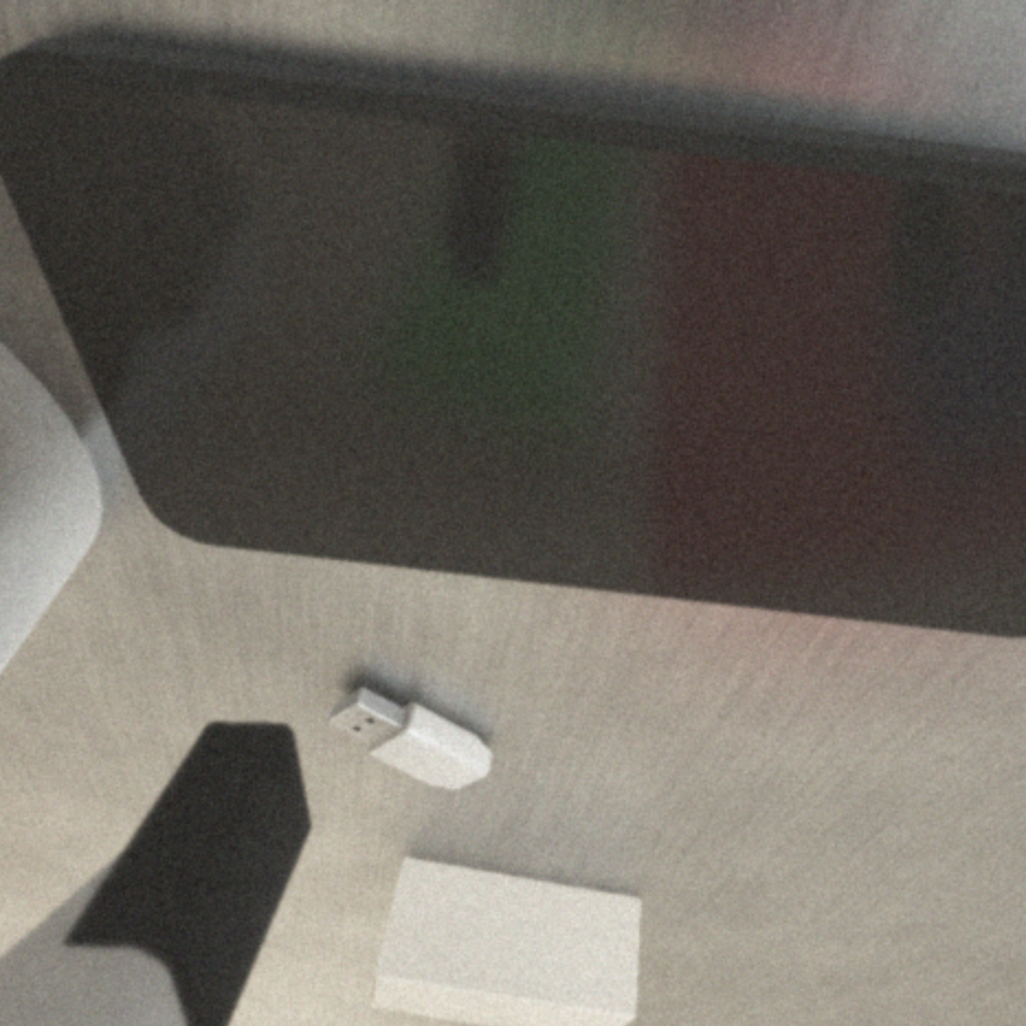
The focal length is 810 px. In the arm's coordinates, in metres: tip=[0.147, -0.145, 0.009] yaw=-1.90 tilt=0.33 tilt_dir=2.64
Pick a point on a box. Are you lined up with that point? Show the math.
Box: at (508, 952)
Going straight down, the gripper lands at: (693, 452)
Offset right in the image ≈ -0.034 m
Offset up in the image ≈ -0.178 m
Image right, in the arm's axes = (cos(yaw), sin(yaw)) = (cos(-1.90), sin(-1.90)) = (-0.323, -0.946)
Image up, in the arm's axes = (-sin(yaw), cos(yaw)) = (0.946, -0.323)
Move = offset right * image right + offset up * image up = -0.034 * (-0.323, -0.946) + (-0.178) * (0.946, -0.323) = (-0.157, 0.090) m
Goal = tip + move = (0.147, -0.145) + (-0.157, 0.090) = (-0.010, -0.055) m
Length of the move = sqrt((-0.157)^2 + 0.090^2) = 0.181 m
Lined up (within 0.02 m)? 0.181 >= 0.02, so no
